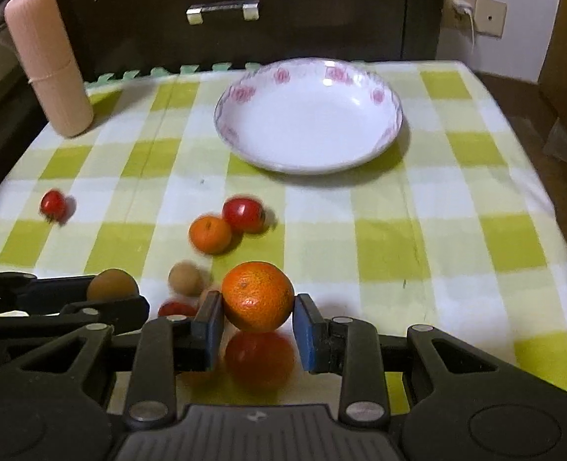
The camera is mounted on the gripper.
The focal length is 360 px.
Judging by eye, the surface at x=493, y=106 is 0.37m from the camera.
Measured from the camera, the closer of the surface at x=153, y=308 and the surface at x=265, y=386 is the surface at x=265, y=386.
The surface at x=350, y=311 sits 0.25m from the camera.
Looking at the surface at x=63, y=209 and the surface at x=523, y=266, the camera sits closer to the surface at x=523, y=266.
